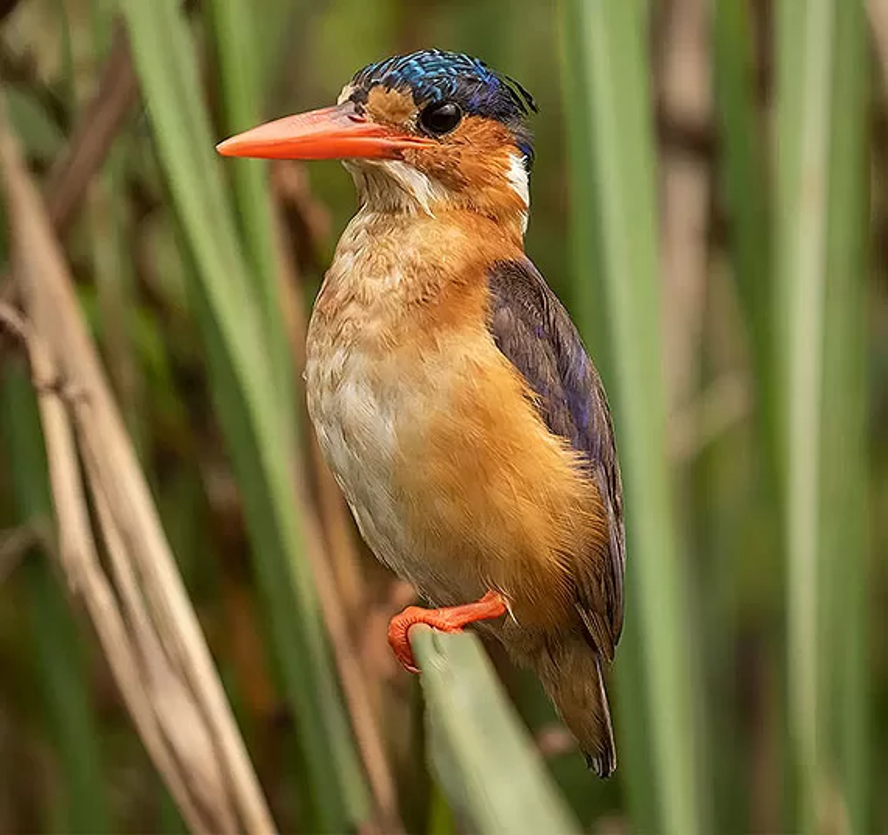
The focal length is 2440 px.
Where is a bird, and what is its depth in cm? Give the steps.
Position in the image: (465, 380)
Endpoints: (378, 62), (596, 772)
Span in the image = √((596 - 378)² + (772 - 62)²) = 743 px
Actual span ≈ 10.2 cm
Distance = focal length × actual span / span in the image = 2440 × 10.2 / 743 = 33.5 cm
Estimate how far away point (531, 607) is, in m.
0.35
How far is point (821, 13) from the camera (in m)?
0.42
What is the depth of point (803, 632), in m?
0.43
